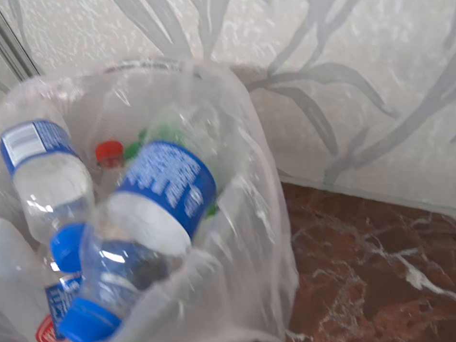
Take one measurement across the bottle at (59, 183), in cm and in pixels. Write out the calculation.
Actual size ≈ 5.0 cm
Endpoints: (19, 198), (88, 173)
Apparent size = √((88 - 19)² + (198 - 173)²) = 73 px
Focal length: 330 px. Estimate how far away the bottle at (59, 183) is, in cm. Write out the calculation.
Distance from the camera = focal length × actual size / apparent size = 330 × 5.0 / 73 = 22.6 cm
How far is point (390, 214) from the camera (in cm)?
44.9
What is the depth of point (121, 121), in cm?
33.0
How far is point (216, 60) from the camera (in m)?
0.458
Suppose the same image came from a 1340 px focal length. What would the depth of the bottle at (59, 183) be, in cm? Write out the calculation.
Distance from the camera = focal length × actual size / apparent size = 1340 × 5.0 / 73 = 91.8 cm
